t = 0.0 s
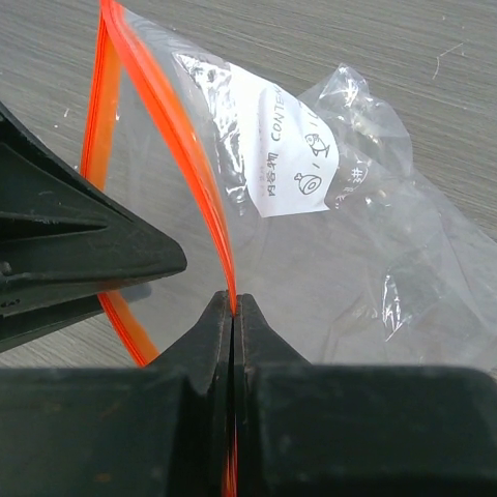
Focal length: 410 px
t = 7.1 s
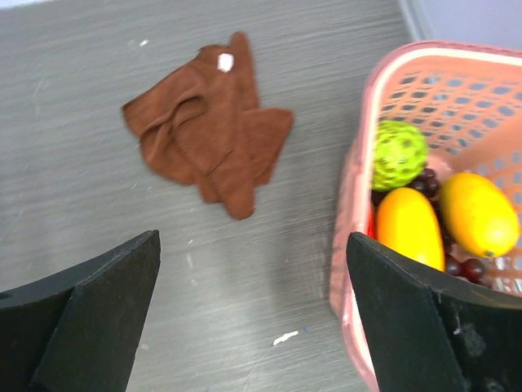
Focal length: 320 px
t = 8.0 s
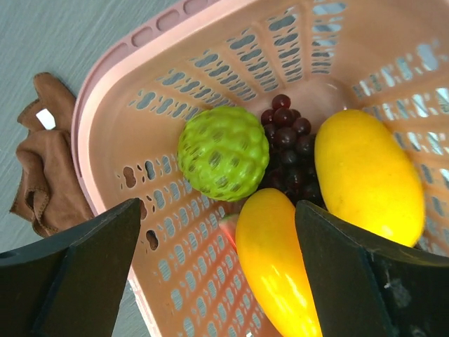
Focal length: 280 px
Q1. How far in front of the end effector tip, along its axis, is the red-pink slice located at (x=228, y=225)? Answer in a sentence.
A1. I'd say 3.6cm.

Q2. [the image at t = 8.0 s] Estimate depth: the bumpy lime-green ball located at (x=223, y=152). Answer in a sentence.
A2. It's 19.5cm away.

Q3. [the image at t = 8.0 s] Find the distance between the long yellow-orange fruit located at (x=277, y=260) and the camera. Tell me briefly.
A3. Roughly 18.8cm from the viewpoint.

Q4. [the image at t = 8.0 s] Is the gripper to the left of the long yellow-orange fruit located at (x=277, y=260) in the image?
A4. Yep.

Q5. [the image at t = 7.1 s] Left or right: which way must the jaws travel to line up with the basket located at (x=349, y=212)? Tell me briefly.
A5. Right, that's it.

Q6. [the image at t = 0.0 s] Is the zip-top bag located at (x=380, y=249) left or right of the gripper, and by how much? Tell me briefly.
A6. 10.9cm right, more or less.

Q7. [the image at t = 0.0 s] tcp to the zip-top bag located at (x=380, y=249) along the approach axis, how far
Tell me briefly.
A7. 11.8cm along the approach axis.

